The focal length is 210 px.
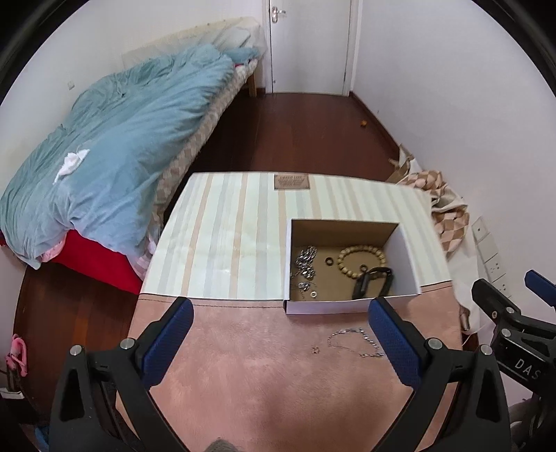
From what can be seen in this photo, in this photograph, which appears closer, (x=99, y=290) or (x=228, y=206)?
(x=228, y=206)

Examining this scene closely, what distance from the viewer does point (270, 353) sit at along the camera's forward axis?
0.263 m

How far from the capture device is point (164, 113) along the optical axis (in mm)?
462

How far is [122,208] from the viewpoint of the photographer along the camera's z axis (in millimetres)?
328

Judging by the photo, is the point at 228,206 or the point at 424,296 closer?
the point at 424,296

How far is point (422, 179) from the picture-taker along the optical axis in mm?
697

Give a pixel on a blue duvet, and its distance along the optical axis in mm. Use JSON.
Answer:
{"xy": [114, 153], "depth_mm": 322}

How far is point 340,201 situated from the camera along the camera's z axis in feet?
1.367

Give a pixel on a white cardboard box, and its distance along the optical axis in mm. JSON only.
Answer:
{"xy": [326, 306], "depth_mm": 254}

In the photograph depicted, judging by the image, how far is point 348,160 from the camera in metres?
1.232

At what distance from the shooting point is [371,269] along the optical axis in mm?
298

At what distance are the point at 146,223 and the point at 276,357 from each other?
1.177 feet

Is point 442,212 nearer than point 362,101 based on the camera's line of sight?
Yes

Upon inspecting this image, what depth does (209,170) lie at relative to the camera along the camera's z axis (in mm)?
1185

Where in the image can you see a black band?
(370, 282)

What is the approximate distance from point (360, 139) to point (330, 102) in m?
0.802

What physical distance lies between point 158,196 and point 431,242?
2.063 ft

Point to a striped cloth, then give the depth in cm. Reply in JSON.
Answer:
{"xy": [236, 236], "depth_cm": 37.3}

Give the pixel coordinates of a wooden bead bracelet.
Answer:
(361, 260)

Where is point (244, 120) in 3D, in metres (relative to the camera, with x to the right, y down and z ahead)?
(-0.289, -0.956, 1.566)

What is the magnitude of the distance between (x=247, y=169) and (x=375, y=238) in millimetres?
993

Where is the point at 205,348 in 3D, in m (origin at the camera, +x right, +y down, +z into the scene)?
(-0.105, 0.162, 0.264)

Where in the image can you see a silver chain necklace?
(354,342)
